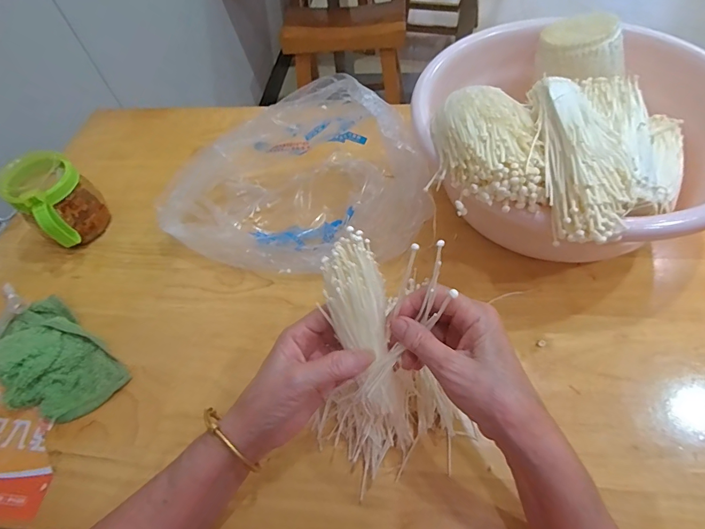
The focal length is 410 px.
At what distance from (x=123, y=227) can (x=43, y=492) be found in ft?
1.04

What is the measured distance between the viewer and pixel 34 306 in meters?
0.47

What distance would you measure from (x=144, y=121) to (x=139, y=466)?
553 millimetres

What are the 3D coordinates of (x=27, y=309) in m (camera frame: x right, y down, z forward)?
(-0.368, 0.050, 0.471)

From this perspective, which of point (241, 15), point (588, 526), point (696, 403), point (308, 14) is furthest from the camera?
point (308, 14)

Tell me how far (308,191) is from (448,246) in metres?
0.19

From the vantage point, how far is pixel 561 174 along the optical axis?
0.32 m

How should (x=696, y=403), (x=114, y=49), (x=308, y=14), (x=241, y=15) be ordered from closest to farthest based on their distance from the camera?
(x=696, y=403)
(x=114, y=49)
(x=241, y=15)
(x=308, y=14)

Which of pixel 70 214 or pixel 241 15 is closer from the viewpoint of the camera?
pixel 70 214

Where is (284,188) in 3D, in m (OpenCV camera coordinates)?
(-0.091, -0.102, 0.550)

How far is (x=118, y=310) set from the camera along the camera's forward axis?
479mm

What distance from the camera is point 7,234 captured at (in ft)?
1.86

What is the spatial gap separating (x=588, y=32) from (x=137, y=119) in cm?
68.2

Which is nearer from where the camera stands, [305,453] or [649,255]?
[305,453]

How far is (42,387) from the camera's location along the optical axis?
412 mm

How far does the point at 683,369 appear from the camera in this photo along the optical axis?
15.25 inches

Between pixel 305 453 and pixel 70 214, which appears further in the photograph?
pixel 70 214

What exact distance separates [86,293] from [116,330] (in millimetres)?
76

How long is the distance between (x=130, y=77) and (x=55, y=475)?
0.96 meters

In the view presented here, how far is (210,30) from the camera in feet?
4.32

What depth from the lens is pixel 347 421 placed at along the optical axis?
362mm

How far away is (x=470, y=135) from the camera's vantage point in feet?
1.12

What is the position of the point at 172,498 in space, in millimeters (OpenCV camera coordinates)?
(-131, 170, 300)
